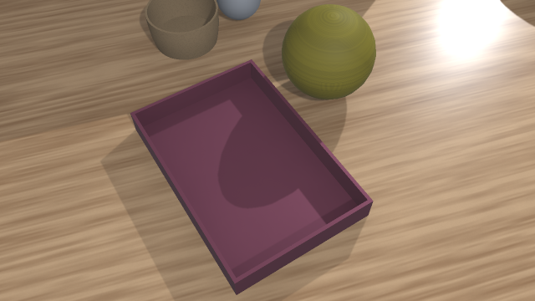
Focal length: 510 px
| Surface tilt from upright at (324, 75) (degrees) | 15 |
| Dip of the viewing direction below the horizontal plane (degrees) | 55 |
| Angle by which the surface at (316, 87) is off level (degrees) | 86 |
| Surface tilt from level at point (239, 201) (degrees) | 0 |
